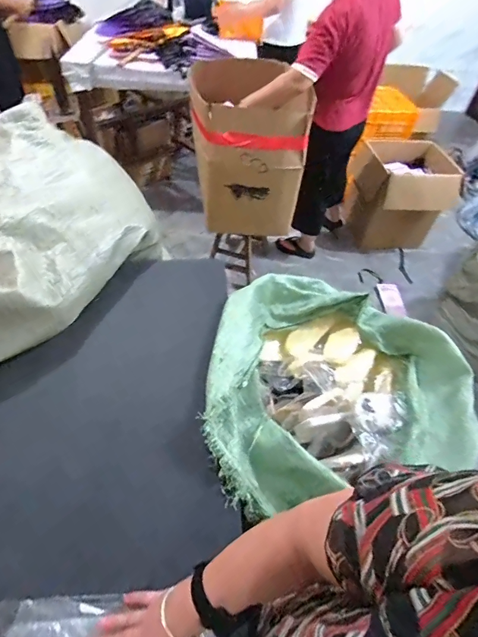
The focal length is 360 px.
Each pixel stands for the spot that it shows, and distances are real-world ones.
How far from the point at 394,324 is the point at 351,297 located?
0.489 feet

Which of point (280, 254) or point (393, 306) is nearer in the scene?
point (393, 306)

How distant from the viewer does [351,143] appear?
1961 millimetres

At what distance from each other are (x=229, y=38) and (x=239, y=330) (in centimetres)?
219.3

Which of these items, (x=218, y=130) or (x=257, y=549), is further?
(x=218, y=130)

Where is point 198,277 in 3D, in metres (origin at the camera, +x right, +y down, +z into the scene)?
(-0.116, -0.120, 1.034)

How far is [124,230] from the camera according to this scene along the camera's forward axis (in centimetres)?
94.3

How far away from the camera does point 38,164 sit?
934mm

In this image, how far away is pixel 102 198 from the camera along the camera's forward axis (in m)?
0.93

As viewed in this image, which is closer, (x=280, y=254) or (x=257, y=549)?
(x=257, y=549)

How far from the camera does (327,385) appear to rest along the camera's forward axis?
0.97 m

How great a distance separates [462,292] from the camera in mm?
1649

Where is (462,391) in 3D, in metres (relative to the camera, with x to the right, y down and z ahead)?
(0.625, 0.206, 0.998)

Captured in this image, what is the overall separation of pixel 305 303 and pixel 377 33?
111.5 centimetres

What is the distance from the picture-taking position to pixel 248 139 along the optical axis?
1.34 metres

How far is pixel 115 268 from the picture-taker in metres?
0.93

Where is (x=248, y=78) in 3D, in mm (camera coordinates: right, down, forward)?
(41, -992, 1474)

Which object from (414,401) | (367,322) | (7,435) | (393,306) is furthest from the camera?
(393,306)

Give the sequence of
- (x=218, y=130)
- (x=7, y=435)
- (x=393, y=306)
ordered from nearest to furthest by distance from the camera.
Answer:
(x=7, y=435)
(x=218, y=130)
(x=393, y=306)

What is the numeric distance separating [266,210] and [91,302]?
91.9 centimetres

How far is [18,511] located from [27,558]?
0.294 ft

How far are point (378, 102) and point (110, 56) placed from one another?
1.52 meters

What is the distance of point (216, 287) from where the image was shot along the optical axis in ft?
3.39
